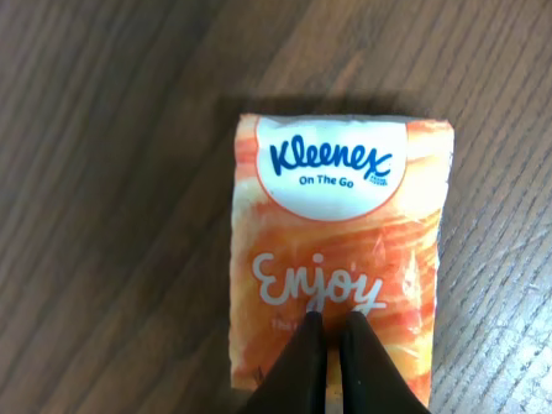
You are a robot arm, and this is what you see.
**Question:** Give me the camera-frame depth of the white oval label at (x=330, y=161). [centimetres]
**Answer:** 9.1 centimetres

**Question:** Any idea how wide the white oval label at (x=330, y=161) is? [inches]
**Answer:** 0.9 inches

